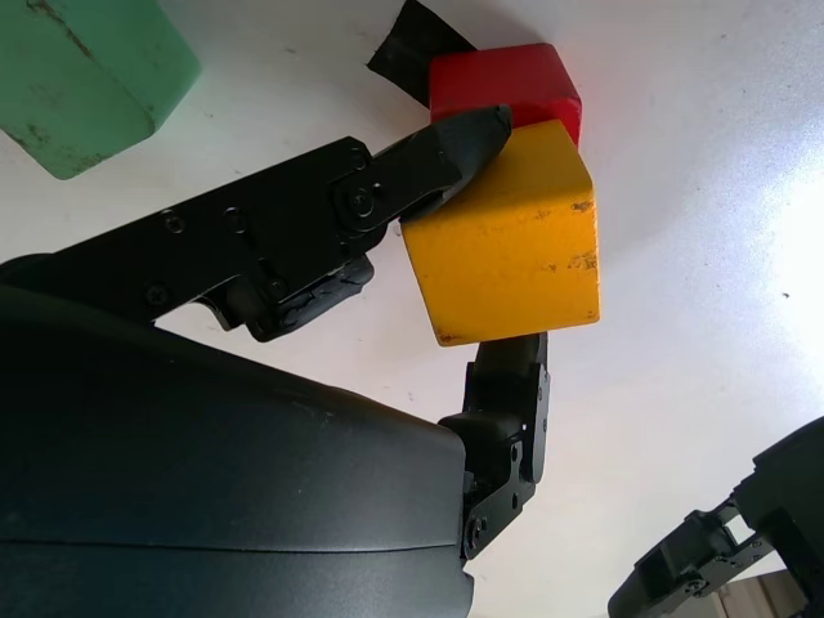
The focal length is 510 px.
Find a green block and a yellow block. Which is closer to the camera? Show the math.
Green block: at (95, 71), depth ≈ 14.5 cm
Yellow block: at (505, 260), depth ≈ 11.7 cm
Compare the depths: 11.7 < 14.5
Answer: yellow block
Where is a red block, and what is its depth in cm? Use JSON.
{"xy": [524, 77], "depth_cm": 16.2}
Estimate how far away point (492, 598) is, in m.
0.652
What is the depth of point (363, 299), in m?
0.280
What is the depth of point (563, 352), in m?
0.309
